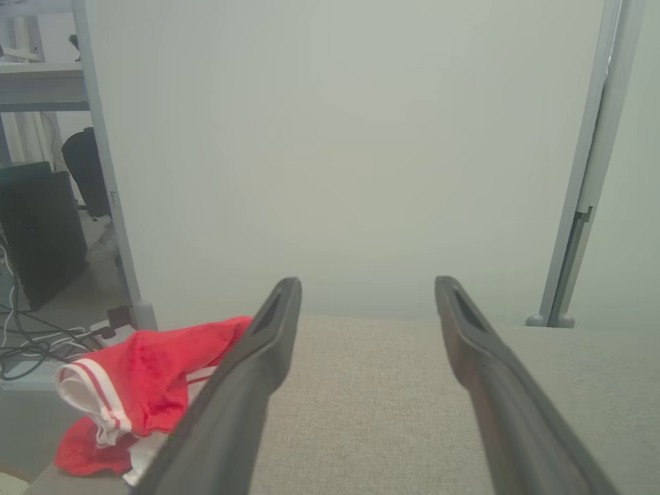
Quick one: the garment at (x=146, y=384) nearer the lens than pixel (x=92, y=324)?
Yes.
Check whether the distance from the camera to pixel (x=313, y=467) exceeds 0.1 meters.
Yes.
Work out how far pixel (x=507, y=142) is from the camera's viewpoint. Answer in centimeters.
64.3 centimeters.
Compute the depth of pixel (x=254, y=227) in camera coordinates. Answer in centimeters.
77.0 centimeters.
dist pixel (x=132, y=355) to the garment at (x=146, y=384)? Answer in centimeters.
3.0 centimeters.
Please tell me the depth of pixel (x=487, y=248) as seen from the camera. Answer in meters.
0.712 meters.
